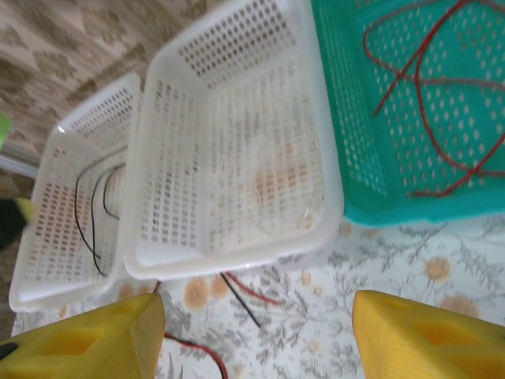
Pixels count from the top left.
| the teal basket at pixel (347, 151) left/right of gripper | right |
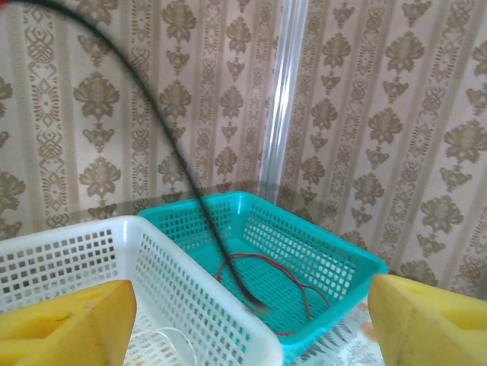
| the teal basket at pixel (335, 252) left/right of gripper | right |
